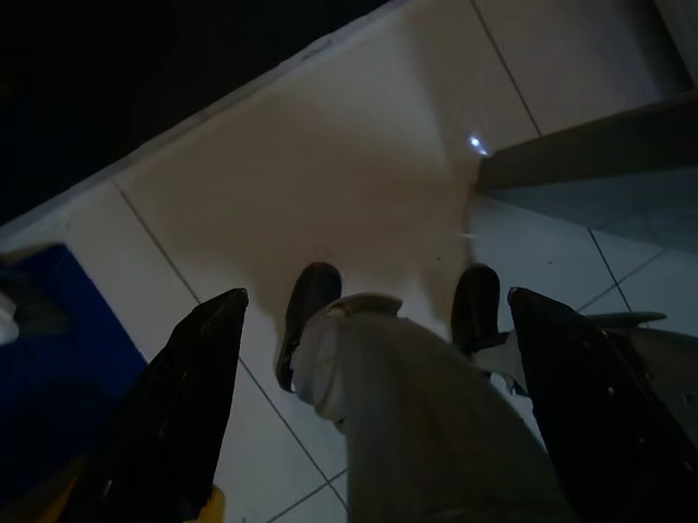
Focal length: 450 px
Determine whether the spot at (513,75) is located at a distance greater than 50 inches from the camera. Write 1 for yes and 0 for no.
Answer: 0
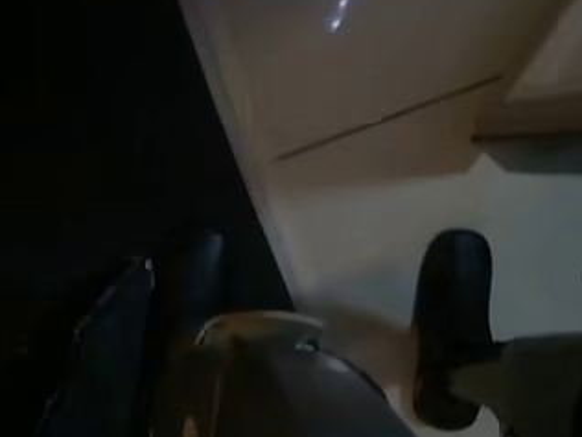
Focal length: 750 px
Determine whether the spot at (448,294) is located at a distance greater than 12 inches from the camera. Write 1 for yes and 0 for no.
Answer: 1
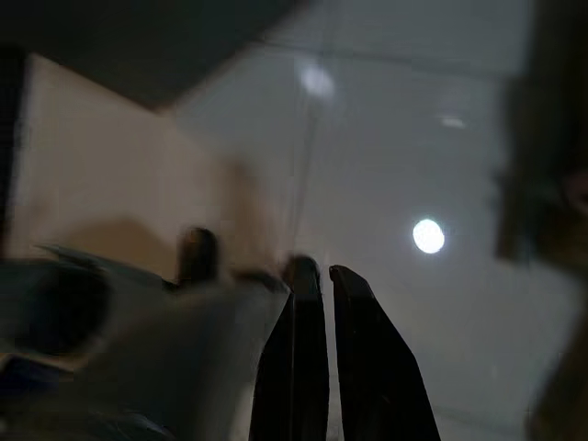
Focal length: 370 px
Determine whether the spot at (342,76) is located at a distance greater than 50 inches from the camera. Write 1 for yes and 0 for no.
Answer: 0
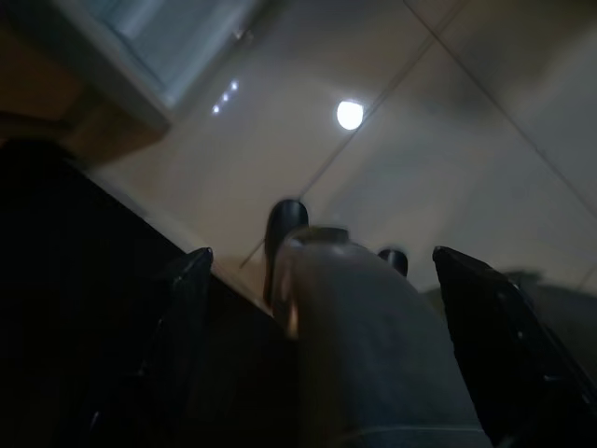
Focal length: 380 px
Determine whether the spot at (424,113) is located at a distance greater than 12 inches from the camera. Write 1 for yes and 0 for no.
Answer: 1
